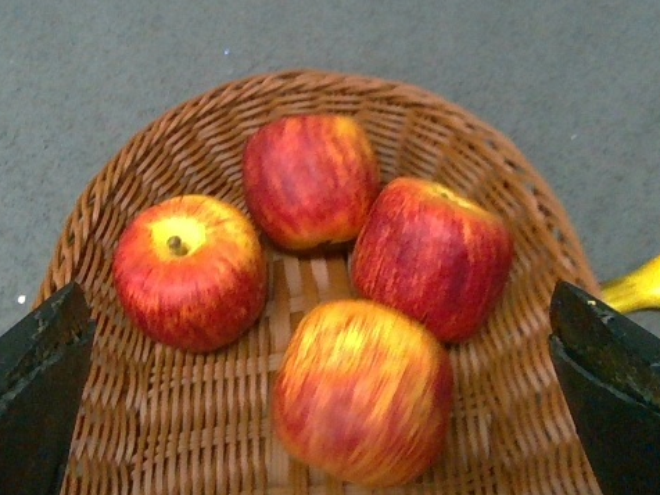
The gripper tips — how far from the basket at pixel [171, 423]? -> 7.7 inches.
gripper has to go right for the red apple at pixel [362, 388]? -> Yes.
Teleop check: in the wrist view, should I jog up or down to line up with the red apple at pixel [362, 388], and how far? -> Down by 3.8 inches.
In this picture, how far from the camera is the red apple at pixel [362, 388]? -> 7.9 inches.
